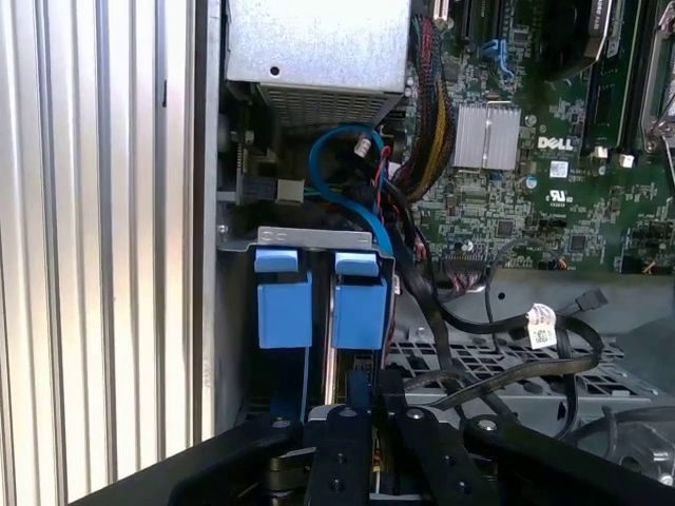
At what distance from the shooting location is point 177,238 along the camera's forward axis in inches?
12.44

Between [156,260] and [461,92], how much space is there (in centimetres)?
25.4

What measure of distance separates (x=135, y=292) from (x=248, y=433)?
255 mm

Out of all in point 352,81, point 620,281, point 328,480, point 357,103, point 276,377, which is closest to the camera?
point 328,480

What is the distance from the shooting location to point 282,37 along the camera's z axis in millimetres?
141

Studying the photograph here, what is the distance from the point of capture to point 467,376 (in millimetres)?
236

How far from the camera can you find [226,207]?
0.545 ft

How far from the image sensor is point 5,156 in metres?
0.299

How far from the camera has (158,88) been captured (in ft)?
0.984

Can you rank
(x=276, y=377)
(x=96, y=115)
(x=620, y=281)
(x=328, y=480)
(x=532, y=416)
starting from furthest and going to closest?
(x=620, y=281), (x=96, y=115), (x=276, y=377), (x=532, y=416), (x=328, y=480)

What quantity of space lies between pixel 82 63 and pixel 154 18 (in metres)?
0.060

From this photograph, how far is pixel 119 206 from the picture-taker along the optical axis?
1.015 feet

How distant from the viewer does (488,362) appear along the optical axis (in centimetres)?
28.8

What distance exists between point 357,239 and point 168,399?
255mm

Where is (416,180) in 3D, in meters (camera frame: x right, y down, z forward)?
(0.042, -0.042, 0.228)

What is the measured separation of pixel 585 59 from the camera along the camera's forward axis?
22.7 centimetres

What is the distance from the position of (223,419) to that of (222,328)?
0.050m

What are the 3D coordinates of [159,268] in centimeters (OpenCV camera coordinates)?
(-13.7, 0.8, 31.8)

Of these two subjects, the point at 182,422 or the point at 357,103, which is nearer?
the point at 357,103

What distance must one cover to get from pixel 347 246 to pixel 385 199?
0.221 feet

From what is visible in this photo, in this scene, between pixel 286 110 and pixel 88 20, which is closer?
pixel 286 110

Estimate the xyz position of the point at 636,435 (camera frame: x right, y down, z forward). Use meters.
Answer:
(0.142, 0.085, 0.196)

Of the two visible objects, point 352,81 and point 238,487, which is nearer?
point 238,487
